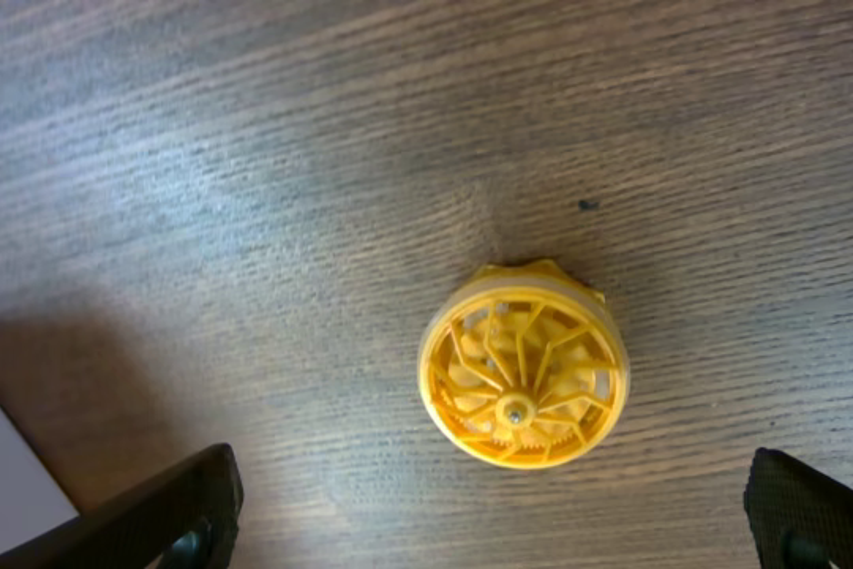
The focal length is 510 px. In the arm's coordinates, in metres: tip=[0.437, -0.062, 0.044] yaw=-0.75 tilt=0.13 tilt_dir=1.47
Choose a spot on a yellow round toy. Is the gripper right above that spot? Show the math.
Yellow round toy: at (522, 356)
Where the gripper would land: (504, 412)
Error right in the picture: about 0.003 m
Error up in the picture: about 0.011 m
Picture right, in the arm's axes = (cos(yaw), sin(yaw)) = (cos(-0.75), sin(-0.75)) = (0.732, -0.682)
Picture up, in the arm's axes = (-sin(yaw), cos(yaw)) = (0.682, 0.732)
Move = error right * picture right + error up * picture up = 0.003 * (0.732, -0.682) + 0.011 * (0.682, 0.732) = (0.010, 0.006) m
Goal = tip + move = (0.437, -0.062) + (0.010, 0.006) = (0.447, -0.056) m
Distance to move = sqrt(0.010^2 + 0.006^2) = 0.012 m
Lined up (within 0.02 m)? 0.012 < 0.02, so yes
